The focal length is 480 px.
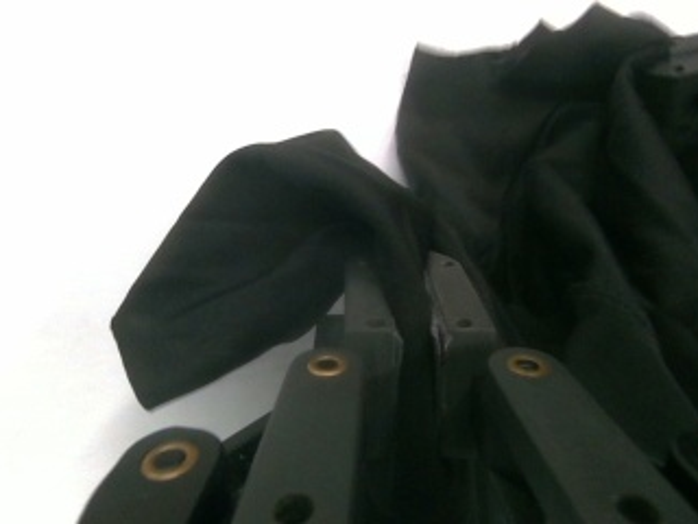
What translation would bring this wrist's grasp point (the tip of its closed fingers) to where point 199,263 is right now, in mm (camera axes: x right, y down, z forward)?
(-48, -7, 6)

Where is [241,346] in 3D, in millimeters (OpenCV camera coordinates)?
(-29, 22, 127)

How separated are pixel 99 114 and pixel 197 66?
48mm

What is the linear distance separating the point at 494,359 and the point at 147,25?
0.216 m

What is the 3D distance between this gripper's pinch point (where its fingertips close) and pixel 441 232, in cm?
3.8

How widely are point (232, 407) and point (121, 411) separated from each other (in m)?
0.032

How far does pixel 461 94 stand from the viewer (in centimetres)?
21.7

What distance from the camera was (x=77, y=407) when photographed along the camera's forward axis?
0.440ft

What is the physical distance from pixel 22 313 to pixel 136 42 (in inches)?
5.05

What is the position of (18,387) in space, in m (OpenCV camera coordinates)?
(-0.093, 0.035, 0.134)

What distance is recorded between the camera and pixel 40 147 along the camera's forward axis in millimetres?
173

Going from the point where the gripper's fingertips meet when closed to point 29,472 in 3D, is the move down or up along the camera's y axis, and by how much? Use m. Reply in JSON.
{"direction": "down", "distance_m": 0.047}

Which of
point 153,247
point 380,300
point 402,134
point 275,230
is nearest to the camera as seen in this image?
point 380,300

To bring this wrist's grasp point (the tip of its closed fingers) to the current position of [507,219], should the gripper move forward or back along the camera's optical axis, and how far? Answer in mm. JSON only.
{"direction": "forward", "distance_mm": 76}

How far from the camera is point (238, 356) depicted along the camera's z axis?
0.128 m

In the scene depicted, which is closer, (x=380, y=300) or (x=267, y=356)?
(x=380, y=300)

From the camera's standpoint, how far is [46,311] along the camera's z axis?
147 mm

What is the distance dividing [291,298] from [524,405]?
80 millimetres

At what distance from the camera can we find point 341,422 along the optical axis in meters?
0.060

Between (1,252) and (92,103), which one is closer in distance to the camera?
(1,252)

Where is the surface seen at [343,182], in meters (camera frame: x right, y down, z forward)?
(-0.001, -0.019, 0.114)

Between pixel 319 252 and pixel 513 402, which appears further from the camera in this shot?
pixel 319 252

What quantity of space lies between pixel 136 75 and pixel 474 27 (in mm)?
196

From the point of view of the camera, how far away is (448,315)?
0.084 meters

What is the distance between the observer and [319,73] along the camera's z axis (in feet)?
0.745

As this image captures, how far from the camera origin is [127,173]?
0.177 m

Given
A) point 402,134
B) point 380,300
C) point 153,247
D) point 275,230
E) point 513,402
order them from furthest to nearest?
point 402,134 → point 153,247 → point 275,230 → point 380,300 → point 513,402
